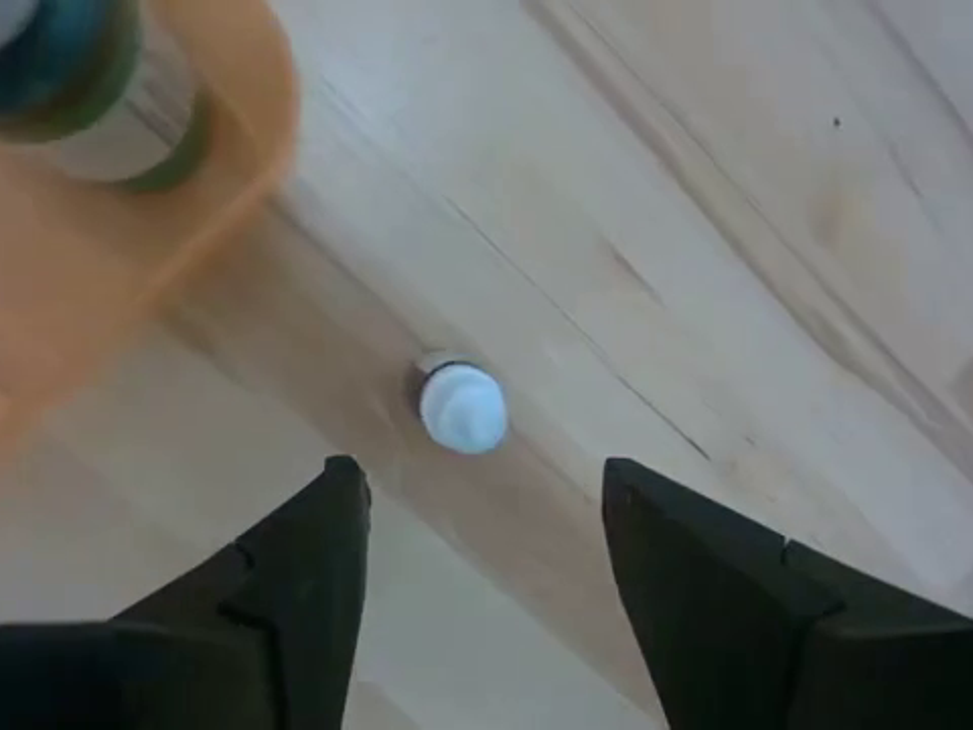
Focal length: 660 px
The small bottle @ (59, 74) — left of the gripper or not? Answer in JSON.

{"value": true}

